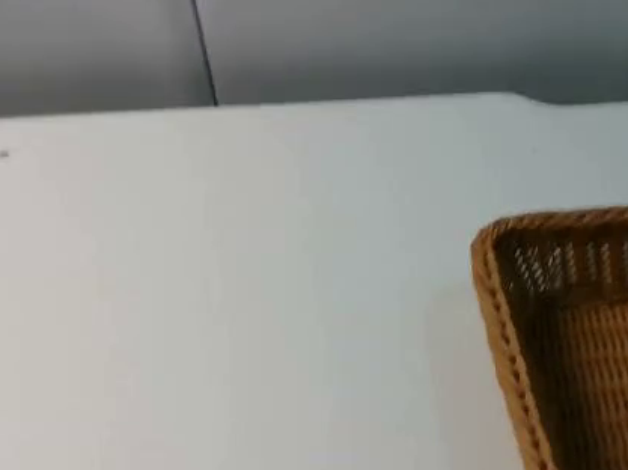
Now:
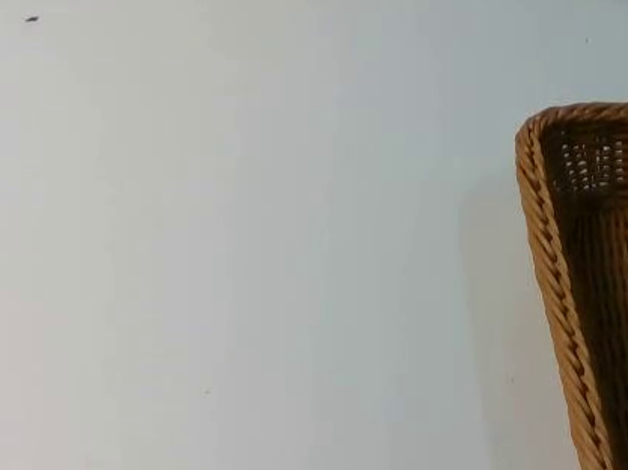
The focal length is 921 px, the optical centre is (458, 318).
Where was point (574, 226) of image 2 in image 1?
[533, 325]
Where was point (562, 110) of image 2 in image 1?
[512, 220]
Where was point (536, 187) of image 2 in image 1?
[493, 292]
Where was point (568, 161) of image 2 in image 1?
[523, 264]
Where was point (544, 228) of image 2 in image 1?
[502, 331]
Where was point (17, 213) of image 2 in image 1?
out of view
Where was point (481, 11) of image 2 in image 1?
[435, 128]
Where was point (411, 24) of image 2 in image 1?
[370, 144]
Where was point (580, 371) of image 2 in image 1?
[543, 467]
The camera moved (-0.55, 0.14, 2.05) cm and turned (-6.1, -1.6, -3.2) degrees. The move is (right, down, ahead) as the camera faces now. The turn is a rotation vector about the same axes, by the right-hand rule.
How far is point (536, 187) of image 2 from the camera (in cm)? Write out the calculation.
In image 1: (493, 292)
Lens distortion: small
Without the rotation = (493, 292) rotated by (6.1, 1.6, 3.2) degrees = (523, 196)
Parallax in x = 523 - 536 = -13 px
Pixels from centre = 523 - 458 = 65 px
Depth = (focal length * move right - pixels from centre * move ahead) / parallax = (921 * (-0.55) - 65 * 2.05) / (-13) = (-506.55 - 133.25) / (-13) = -639.8 / (-13) = 49.2 cm
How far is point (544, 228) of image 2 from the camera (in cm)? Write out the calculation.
In image 1: (502, 331)
Lens distortion: small
Without the rotation = (502, 331) rotated by (6.1, 1.6, 3.2) degrees = (530, 236)
Parallax in x = 530 - 544 = -14 px
Pixels from centre = 530 - 458 = 72 px
Depth = (focal length * move right - pixels from centre * move ahead) / parallax = (921 * (-0.55) - 72 * 2.05) / (-14) = (-506.55 - 147.6) / (-14) = -654.15 / (-14) = 46.7 cm
